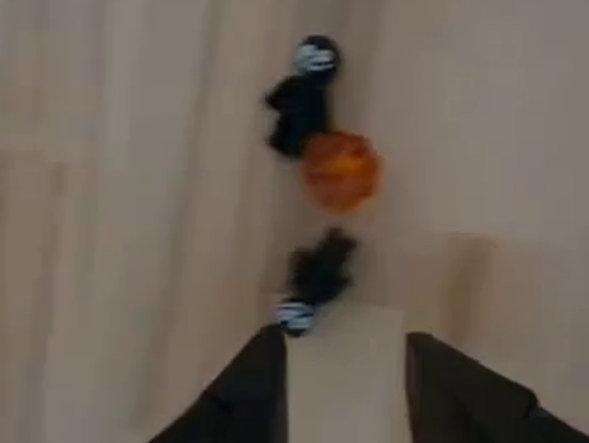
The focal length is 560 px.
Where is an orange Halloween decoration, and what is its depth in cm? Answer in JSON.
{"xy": [343, 164], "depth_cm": 16.5}
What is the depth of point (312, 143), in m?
0.165
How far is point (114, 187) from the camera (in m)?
0.175
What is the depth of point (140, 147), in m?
0.173
